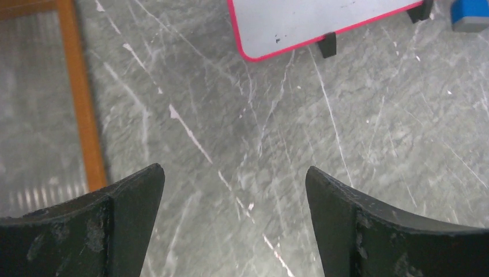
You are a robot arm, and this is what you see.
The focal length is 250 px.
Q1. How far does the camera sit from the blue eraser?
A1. That's 35.6 centimeters.

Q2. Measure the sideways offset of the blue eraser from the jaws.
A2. 33.8 centimeters to the right or so.

